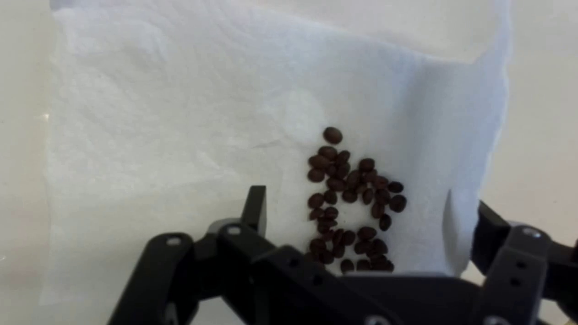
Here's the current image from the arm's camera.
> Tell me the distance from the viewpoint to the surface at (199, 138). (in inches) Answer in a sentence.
The distance from the camera to the surface at (199, 138) is 7.0 in.
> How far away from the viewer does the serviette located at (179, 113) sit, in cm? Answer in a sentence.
Along the camera's viewing axis, the serviette located at (179, 113) is 17.5 cm out.
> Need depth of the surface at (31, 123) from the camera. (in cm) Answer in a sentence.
The z-distance from the camera to the surface at (31, 123) is 17.2 cm.
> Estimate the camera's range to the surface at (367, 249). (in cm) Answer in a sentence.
The depth of the surface at (367, 249) is 20.2 cm.
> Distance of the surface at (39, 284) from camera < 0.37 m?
yes
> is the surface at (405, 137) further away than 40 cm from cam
no
